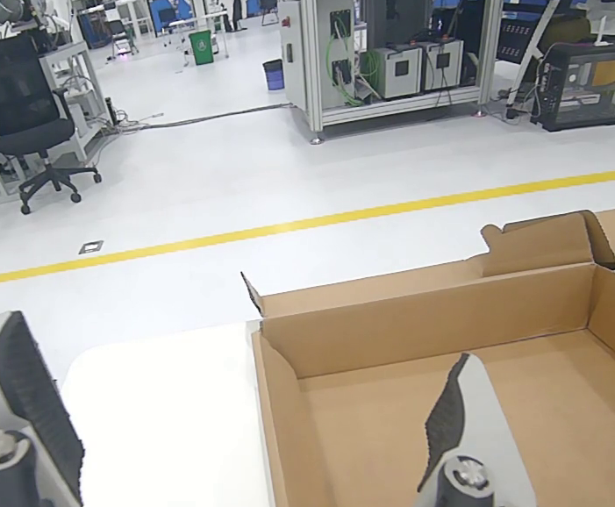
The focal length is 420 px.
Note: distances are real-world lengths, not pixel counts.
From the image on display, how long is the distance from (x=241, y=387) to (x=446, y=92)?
3205 millimetres

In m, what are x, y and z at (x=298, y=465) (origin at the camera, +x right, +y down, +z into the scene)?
(-0.004, 0.140, 0.264)

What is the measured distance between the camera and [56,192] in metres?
2.967

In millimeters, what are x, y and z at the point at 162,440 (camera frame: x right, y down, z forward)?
(-129, 167, 344)

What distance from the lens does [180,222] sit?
2342 millimetres

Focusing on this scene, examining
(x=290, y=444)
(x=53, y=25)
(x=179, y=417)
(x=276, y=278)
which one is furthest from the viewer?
(x=53, y=25)

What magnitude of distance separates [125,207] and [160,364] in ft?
7.909

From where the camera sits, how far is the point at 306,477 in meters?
0.262

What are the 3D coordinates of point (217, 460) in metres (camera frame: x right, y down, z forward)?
(-0.074, 0.174, 0.327)

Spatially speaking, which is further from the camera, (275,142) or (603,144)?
(275,142)

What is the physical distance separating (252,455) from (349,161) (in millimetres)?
2566

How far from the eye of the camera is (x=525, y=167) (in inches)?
98.18

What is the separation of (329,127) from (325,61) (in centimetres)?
46.8

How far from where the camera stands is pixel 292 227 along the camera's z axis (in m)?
2.170

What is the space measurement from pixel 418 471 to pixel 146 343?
318mm

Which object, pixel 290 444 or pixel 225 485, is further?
pixel 225 485

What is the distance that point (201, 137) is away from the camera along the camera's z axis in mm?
3597

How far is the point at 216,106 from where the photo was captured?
13.896ft

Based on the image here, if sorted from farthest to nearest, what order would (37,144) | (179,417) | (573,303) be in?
1. (37,144)
2. (573,303)
3. (179,417)

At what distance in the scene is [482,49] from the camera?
125.05 inches

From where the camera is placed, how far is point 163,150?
136.02 inches

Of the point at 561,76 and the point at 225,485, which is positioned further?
the point at 561,76

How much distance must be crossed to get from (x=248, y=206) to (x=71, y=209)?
49.96 inches
